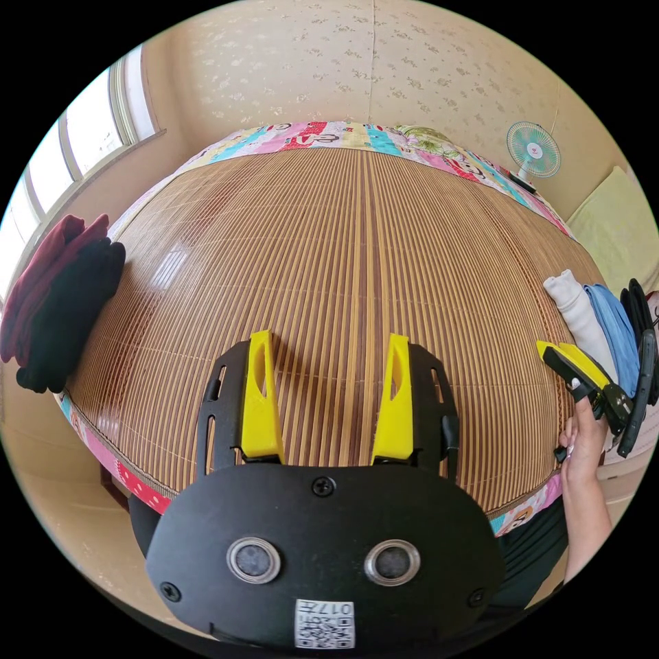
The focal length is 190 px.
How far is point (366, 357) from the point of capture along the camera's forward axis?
0.18 metres

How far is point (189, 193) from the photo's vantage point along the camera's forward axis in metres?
0.37

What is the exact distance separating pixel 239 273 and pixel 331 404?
189mm

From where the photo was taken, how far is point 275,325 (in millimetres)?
189

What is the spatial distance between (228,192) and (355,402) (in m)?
0.50

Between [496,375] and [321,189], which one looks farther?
[321,189]

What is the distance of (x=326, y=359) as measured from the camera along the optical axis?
6.88 inches

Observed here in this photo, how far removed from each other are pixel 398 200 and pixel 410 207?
1.15 inches

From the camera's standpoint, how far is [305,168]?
37.5 centimetres

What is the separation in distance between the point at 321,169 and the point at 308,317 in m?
0.43

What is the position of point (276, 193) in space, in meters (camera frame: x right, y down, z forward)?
(-0.112, -0.277, 0.313)

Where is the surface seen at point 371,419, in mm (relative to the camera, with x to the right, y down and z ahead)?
(33, 71, 152)

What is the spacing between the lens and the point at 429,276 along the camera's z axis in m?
0.23

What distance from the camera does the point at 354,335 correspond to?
0.19m

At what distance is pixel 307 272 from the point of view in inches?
8.67

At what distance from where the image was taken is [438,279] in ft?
0.74

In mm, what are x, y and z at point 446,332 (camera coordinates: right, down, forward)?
(124, -2, 191)

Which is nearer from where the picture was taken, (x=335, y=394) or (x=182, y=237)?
(x=335, y=394)

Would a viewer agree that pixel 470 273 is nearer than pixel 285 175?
Yes

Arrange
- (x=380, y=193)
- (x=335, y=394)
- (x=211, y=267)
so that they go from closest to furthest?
(x=335, y=394)
(x=211, y=267)
(x=380, y=193)

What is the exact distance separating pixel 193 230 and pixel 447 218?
1.595 ft

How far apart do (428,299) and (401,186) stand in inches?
12.75

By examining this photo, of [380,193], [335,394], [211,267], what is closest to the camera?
[335,394]
